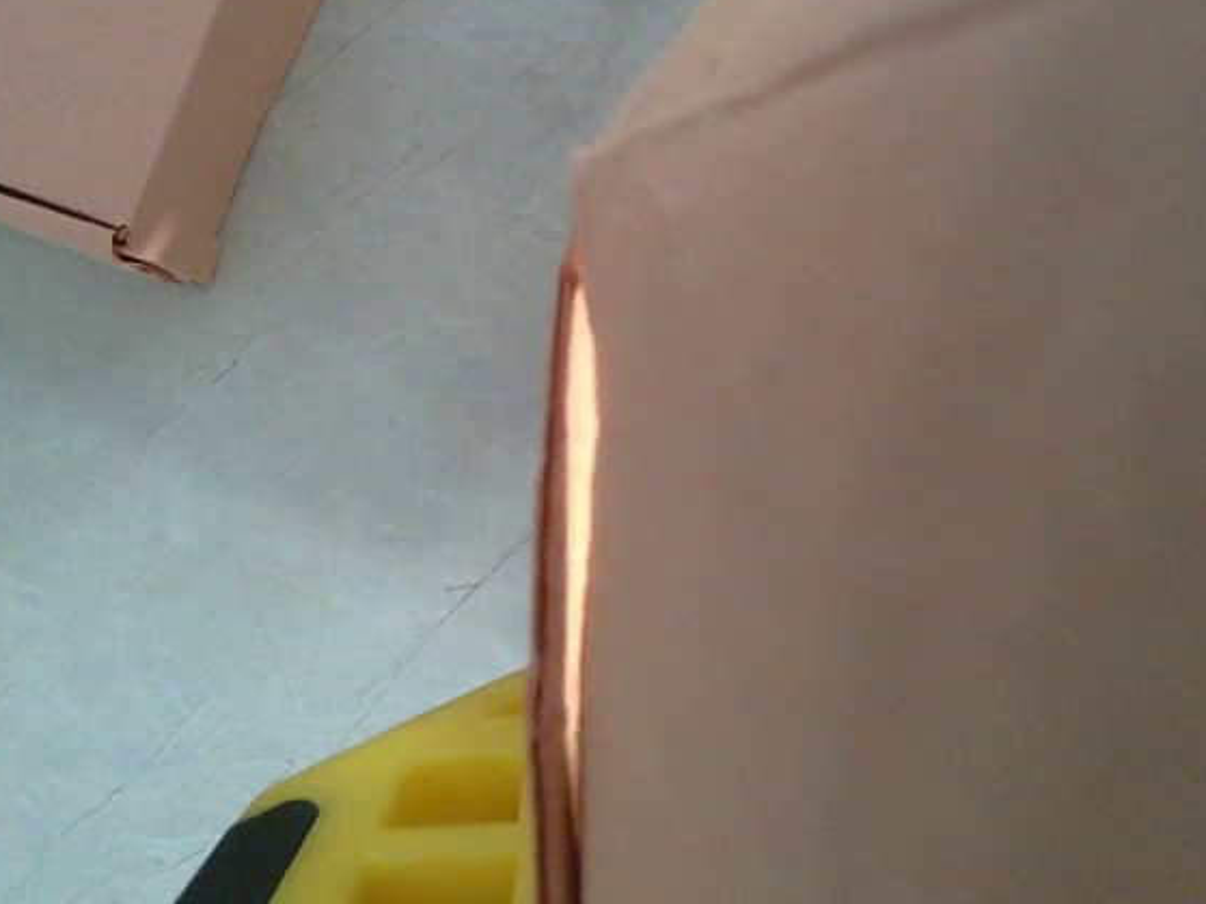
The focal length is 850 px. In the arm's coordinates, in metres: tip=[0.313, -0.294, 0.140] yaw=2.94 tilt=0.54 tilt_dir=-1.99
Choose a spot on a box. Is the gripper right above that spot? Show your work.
Box: pixel (108, 20)
Spot straight below the gripper: (524, 566)
Gap right in the picture ≈ -0.083 m
Gap up in the picture ≈ 0.113 m
Picture right, in the arm's axes = (cos(yaw), sin(yaw)) = (cos(2.94), sin(2.94)) = (-0.980, 0.200)
Picture up, in the arm's axes = (-sin(yaw), cos(yaw)) = (-0.200, -0.980)
Move = gap right · picture right + gap up · picture up = -0.083 · (-0.980, 0.200) + 0.113 · (-0.200, -0.980) = (0.059, -0.127) m
Goal = tip + move = (0.313, -0.294) + (0.059, -0.127) = (0.372, -0.421) m
Length of the move = √(0.059² + (-0.127)²) = 0.140 m
Lined up (within 0.02 m)? 0.140 ≥ 0.02, so no
